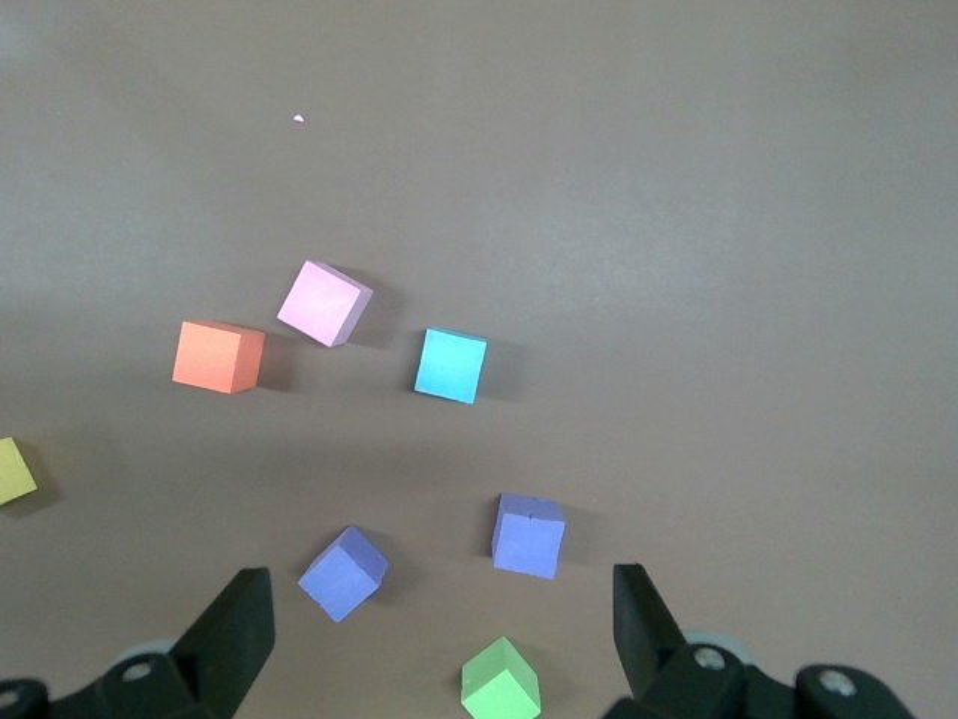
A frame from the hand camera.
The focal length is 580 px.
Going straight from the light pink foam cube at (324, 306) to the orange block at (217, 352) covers 11.2 cm.
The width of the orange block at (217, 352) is 7.7 cm.
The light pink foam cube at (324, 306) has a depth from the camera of 55.2 cm.
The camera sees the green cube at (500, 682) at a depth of 59.1 cm.
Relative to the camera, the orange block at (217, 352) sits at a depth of 55.3 cm.
